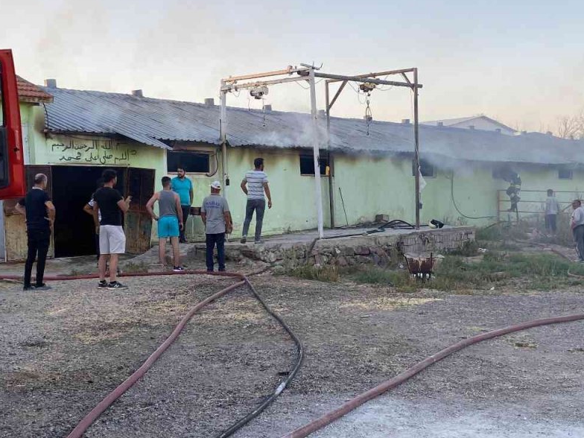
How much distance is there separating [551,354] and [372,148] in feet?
43.6

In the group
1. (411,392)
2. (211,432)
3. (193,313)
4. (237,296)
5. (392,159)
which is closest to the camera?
(211,432)

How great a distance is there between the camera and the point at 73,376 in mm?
5345

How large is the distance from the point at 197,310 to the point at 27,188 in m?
6.04

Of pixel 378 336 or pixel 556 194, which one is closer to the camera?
pixel 378 336

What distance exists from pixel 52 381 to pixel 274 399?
5.49 feet

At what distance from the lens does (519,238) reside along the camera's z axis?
1911 cm

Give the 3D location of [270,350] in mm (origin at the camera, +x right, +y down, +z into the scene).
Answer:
(-185, 1119, 6179)

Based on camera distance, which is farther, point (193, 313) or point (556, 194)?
point (556, 194)

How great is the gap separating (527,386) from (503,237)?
14.2 meters

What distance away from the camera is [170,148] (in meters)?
14.4

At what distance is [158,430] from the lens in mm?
4132

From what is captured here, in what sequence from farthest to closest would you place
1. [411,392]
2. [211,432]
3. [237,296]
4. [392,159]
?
1. [392,159]
2. [237,296]
3. [411,392]
4. [211,432]

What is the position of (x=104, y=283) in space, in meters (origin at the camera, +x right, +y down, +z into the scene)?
(-2.51, 0.86, 9.85)

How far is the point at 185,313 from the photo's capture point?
7876 millimetres

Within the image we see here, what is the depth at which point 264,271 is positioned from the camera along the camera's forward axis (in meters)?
11.7

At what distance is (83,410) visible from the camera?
14.7 ft

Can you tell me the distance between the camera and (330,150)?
17.9m

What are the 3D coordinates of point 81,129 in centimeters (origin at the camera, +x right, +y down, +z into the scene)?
(-380, -162, 1333)

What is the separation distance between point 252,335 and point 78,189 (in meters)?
7.91

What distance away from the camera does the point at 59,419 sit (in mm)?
4332

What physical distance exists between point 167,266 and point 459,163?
42.4 feet
